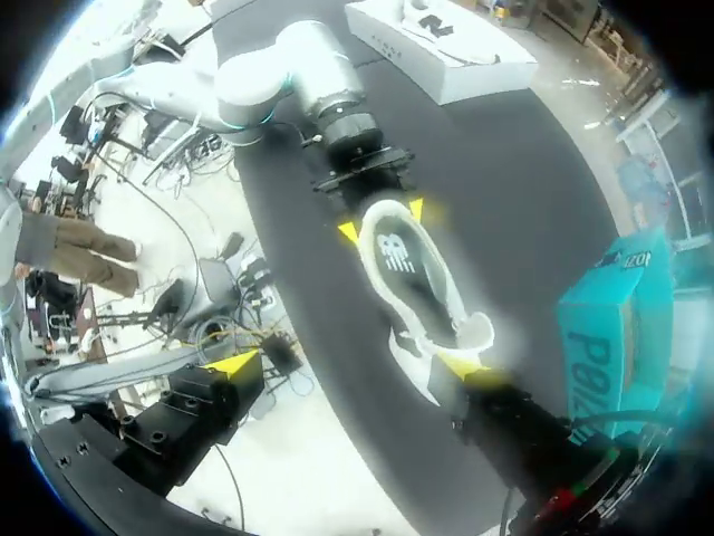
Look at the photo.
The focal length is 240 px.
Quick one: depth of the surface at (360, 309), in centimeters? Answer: 33.4
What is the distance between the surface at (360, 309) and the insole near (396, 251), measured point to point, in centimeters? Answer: 10.1
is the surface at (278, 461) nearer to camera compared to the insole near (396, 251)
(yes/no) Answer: No
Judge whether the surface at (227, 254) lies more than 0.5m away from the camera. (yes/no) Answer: Yes
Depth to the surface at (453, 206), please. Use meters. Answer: 0.321
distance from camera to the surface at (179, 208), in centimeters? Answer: 134.1
